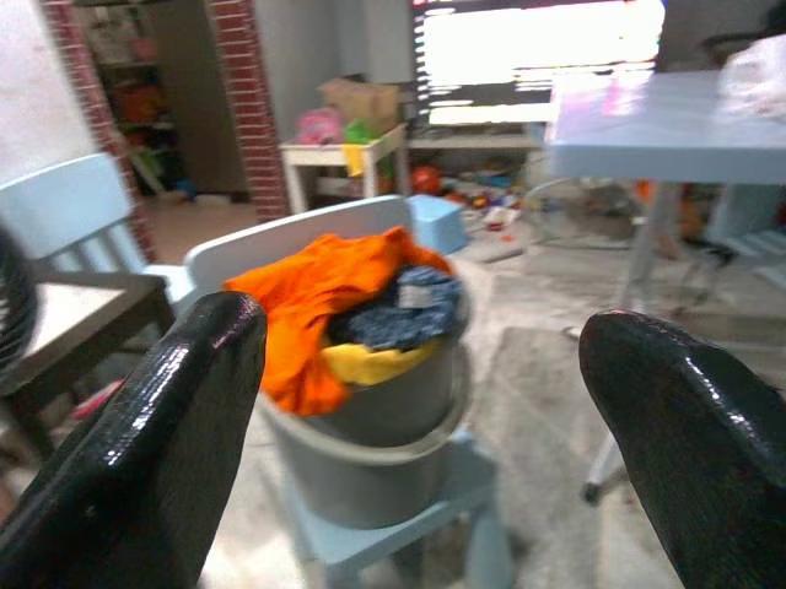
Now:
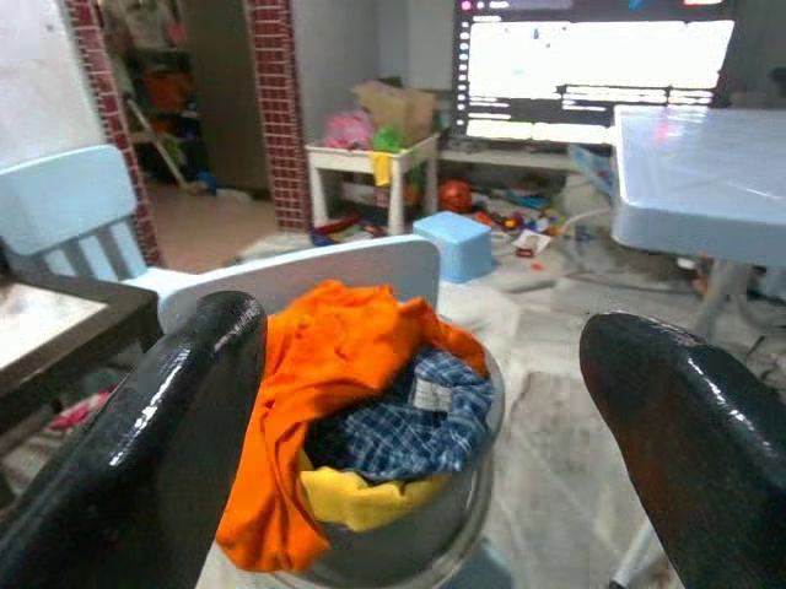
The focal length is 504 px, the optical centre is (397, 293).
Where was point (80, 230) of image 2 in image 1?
[83, 233]
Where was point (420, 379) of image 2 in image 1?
[404, 286]
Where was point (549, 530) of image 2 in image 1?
[532, 452]
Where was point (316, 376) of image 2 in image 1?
[326, 286]
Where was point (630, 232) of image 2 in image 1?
[557, 165]
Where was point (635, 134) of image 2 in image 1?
[569, 97]
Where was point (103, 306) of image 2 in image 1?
[120, 292]
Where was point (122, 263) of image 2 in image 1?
[124, 261]
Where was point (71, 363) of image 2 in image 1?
[101, 338]
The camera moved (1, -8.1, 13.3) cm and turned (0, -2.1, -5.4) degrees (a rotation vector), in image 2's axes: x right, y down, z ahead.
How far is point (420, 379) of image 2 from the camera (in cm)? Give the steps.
In image 1: (404, 286)
Lens distortion: small
With the camera's turn undone = (404, 286) rotated by (0, 2.1, 5.4) degrees = (423, 288)
Shift in y = 288 - 379 = -91 px
Pixels from centre = 288 - 293 = -5 px
Depth = (focal length * move down - pixels from centre * move ahead) / shift = (504 * (-8.1) - (-5) * 13.3) / (-91) = (-4082.4 - (-66.5)) / (-91) = -4015.9 / (-91) = 44.1 cm
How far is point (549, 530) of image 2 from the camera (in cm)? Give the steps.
In image 1: (532, 452)
Lens distortion: small
With the camera's turn undone = (532, 452) rotated by (0, 2.1, 5.4) degrees = (536, 467)
Shift in y = 467 - 530 = -63 px
Pixels from centre = 467 - 293 = 174 px
Depth = (focal length * move down - pixels from centre * move ahead) / shift = (504 * (-8.1) - 174 * 13.3) / (-63) = (-4082.4 - 2314.2) / (-63) = -6396.6 / (-63) = 101.5 cm
